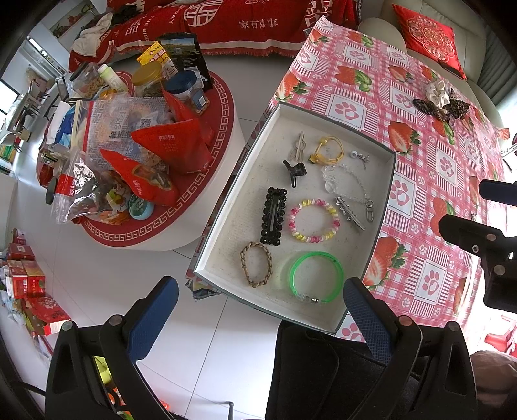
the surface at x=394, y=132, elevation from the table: 0.0 cm.
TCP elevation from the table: 14.7 cm.
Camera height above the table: 28.1 cm.
